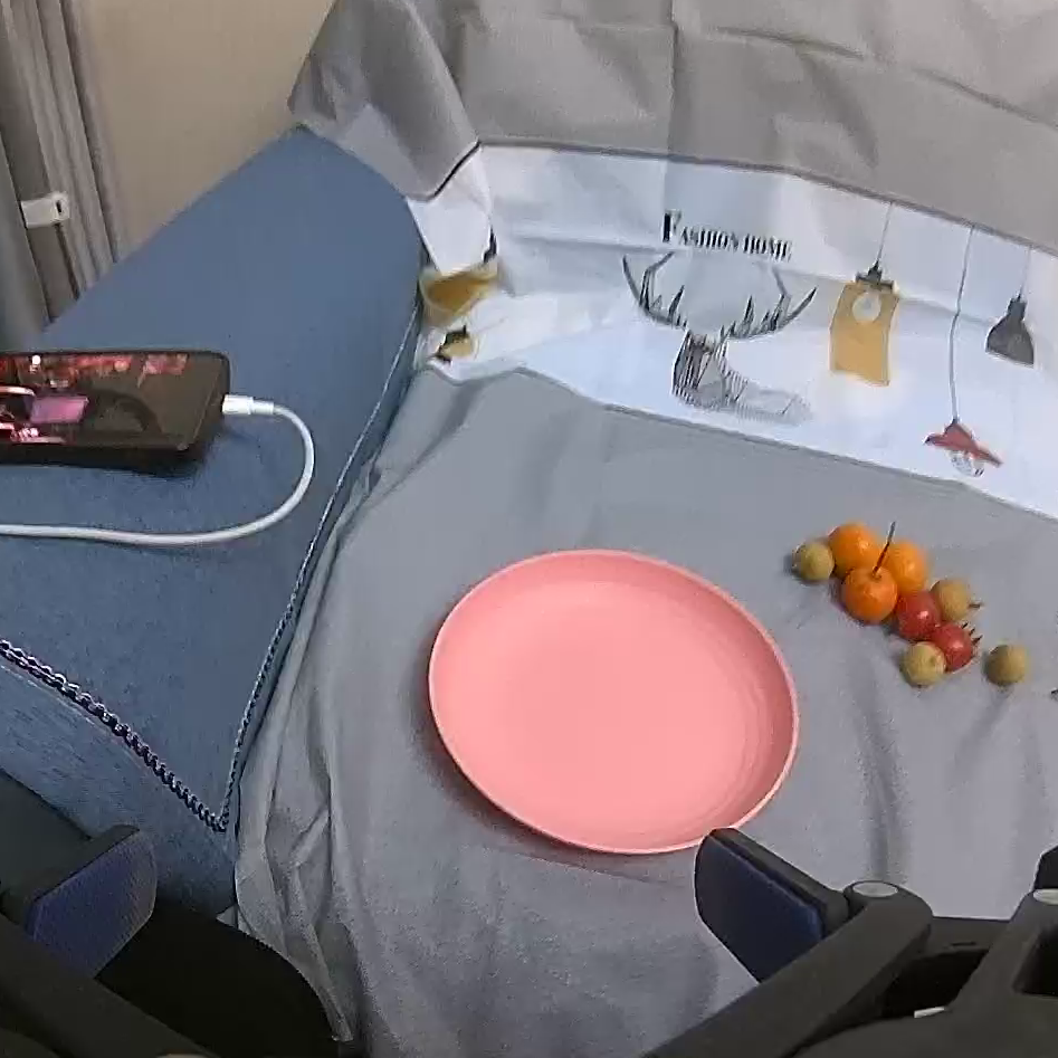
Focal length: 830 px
### Hey, how wide's the pink plate? A rough figure will do. Reply in plain English.
I'd say 20 centimeters.

### Need depth of the blue fabric armrest from the camera. A rough figure will do. Reply in plain English.
29 centimeters from the camera.

